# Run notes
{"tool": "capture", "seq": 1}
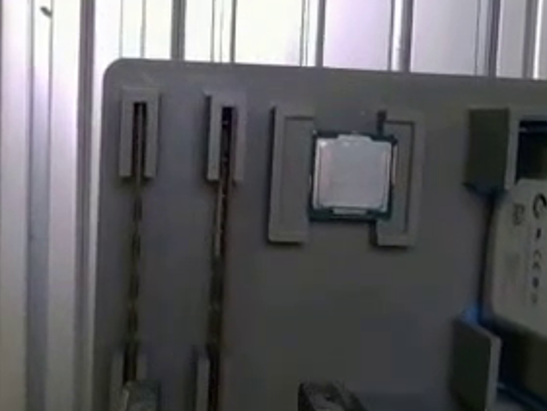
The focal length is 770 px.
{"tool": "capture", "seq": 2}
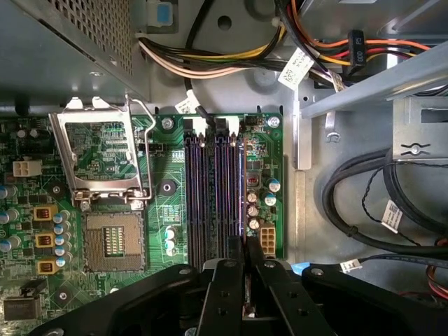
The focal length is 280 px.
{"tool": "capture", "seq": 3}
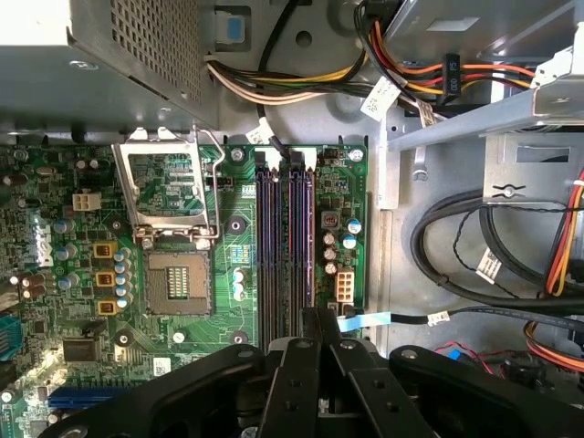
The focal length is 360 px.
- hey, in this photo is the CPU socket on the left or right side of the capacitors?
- left
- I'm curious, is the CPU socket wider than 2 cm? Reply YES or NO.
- YES
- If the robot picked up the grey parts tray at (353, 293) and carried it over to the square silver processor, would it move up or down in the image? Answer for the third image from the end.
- up
